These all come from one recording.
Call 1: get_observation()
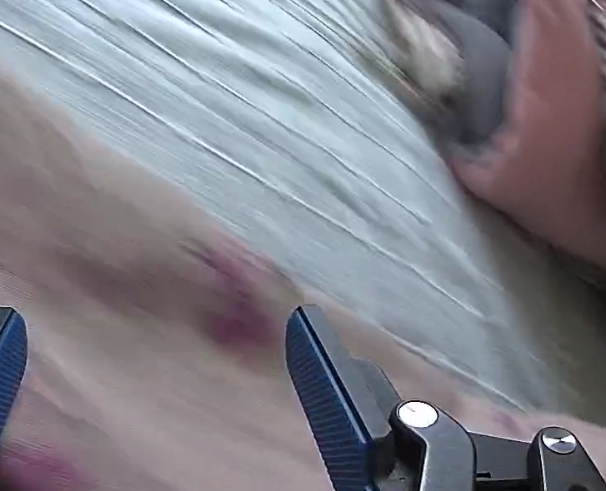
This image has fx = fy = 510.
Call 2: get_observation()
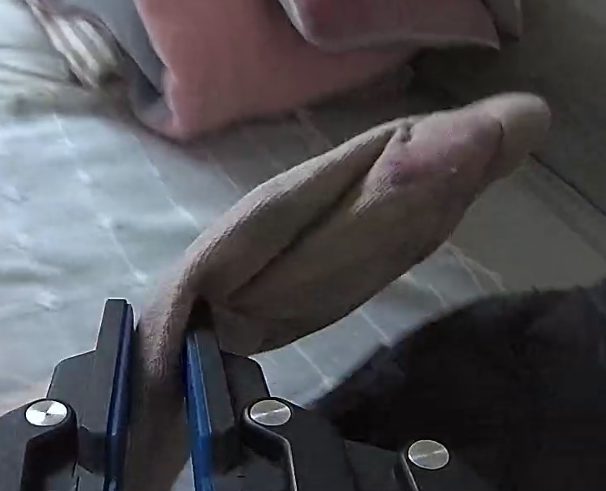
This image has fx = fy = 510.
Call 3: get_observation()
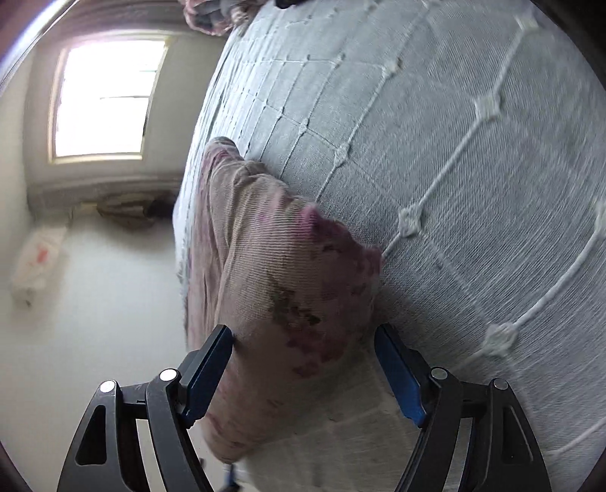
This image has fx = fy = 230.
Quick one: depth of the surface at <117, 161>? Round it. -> The picture puts the surface at <117, 161> at a depth of 68 in.
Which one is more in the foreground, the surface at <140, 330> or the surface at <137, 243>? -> Measured from the camera, the closer of the surface at <140, 330> and the surface at <137, 243> is the surface at <140, 330>.
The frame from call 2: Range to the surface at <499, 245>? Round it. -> The surface at <499, 245> is at a depth of 23 in.
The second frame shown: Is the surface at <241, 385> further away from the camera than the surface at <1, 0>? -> No
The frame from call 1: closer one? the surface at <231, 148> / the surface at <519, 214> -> Looking at the surface at <231, 148> and the surface at <519, 214>, the camera sits closer to the surface at <231, 148>.
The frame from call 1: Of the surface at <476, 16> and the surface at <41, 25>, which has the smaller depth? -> For the surface at <476, 16> versus the surface at <41, 25>, closer to the camera is the surface at <41, 25>.
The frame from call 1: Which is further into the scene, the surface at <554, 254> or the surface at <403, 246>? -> Of the surface at <554, 254> and the surface at <403, 246>, the camera is farther from the surface at <554, 254>.
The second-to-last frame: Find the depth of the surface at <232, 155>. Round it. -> The scene depth at the surface at <232, 155> is 22 in.
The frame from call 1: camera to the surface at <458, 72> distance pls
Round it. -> The camera's distance to the surface at <458, 72> comes out to 26 in.
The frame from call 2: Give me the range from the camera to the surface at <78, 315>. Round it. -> The z-distance from the camera to the surface at <78, 315> is 13 in.
